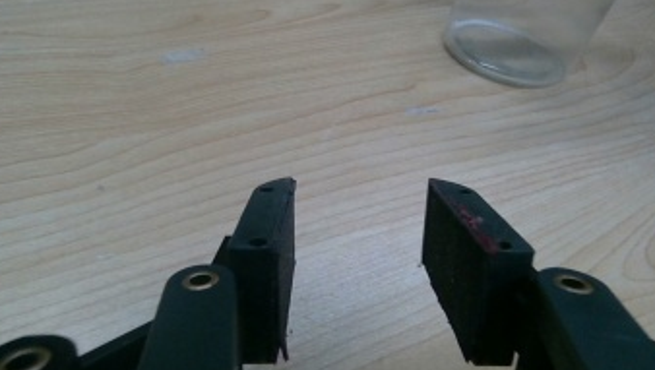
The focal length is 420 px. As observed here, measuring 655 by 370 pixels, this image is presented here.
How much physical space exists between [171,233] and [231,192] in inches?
1.08

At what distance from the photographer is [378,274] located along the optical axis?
14.6 centimetres

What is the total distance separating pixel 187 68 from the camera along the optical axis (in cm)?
20.9

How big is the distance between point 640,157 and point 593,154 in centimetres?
2.6

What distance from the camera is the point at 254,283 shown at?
7.4 centimetres

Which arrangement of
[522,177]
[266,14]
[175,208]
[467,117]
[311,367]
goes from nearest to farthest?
[311,367] < [175,208] < [522,177] < [467,117] < [266,14]

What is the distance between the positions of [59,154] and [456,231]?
15.2cm

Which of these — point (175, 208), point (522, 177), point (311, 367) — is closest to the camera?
point (311, 367)

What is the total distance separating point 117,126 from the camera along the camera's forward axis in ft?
0.576

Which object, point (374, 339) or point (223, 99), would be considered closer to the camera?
point (374, 339)

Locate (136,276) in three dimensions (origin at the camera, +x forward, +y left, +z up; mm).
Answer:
(132, 61, -29)

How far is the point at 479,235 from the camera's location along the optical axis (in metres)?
0.078

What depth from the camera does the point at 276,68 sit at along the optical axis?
22.0 centimetres

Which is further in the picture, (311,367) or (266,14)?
(266,14)

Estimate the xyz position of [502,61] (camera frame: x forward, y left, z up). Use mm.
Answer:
(235, -97, 69)

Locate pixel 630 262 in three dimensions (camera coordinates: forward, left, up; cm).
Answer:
(16.5, -11.8, -3.0)

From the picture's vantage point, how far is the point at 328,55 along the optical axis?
0.236 metres

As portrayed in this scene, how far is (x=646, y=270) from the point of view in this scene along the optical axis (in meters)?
0.163

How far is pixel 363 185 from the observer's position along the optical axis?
0.173 metres

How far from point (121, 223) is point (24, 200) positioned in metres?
0.036

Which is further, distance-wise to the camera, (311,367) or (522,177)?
(522,177)

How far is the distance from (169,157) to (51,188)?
0.140 feet

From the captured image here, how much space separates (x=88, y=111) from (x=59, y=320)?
0.096 meters
